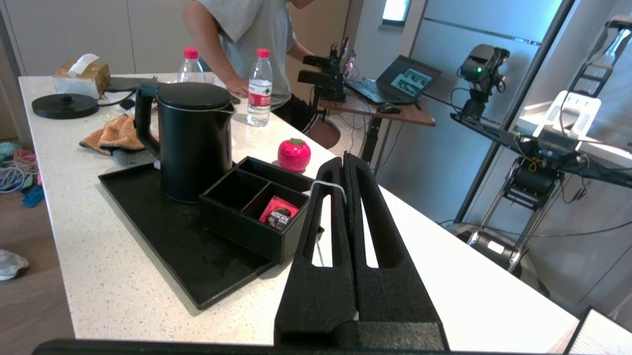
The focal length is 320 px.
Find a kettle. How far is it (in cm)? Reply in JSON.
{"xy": [196, 109], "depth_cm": 49.7}
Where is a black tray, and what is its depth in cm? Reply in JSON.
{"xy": [211, 265], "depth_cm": 46.8}
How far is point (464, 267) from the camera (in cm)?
54.2
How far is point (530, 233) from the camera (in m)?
1.185
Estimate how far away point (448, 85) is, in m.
1.596
